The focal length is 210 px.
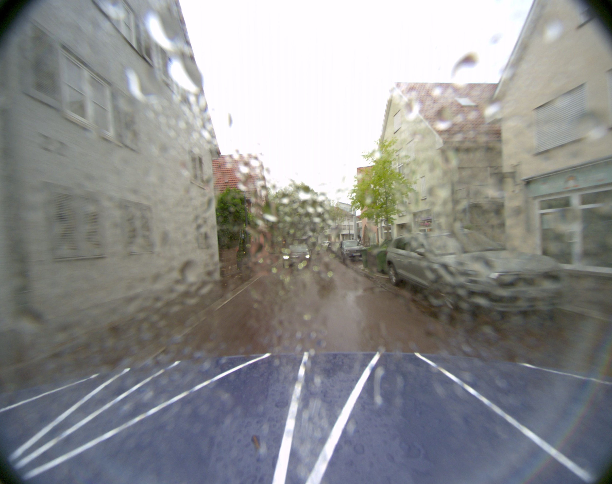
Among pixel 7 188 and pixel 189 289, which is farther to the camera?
pixel 189 289

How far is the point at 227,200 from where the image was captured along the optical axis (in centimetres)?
1071

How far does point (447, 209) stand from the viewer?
1199 centimetres

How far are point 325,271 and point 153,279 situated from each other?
8117 mm

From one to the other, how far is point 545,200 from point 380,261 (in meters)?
5.35

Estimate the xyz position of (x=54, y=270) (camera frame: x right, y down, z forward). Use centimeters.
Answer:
(-407, 42, 346)

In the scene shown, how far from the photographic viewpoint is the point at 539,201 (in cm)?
686

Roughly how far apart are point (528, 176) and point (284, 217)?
29825 mm

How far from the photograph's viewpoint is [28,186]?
323 cm

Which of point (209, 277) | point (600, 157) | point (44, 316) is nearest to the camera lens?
point (44, 316)

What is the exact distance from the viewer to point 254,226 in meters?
17.5

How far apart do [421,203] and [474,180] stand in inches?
113

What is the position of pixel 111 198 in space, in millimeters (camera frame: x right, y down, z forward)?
(-4203, -987, 4603)

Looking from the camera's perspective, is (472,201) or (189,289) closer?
(189,289)

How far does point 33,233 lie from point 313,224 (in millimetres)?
39371

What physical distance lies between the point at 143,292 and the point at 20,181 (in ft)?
9.99

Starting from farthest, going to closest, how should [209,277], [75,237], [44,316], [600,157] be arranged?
1. [209,277]
2. [600,157]
3. [75,237]
4. [44,316]

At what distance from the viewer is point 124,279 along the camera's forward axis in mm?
4797

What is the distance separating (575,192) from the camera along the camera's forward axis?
5944 mm

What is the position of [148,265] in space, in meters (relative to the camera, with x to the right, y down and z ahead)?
(-4.11, 0.53, 5.55)

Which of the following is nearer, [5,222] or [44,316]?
[5,222]

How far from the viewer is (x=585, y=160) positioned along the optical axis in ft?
18.8

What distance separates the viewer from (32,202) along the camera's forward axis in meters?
3.26
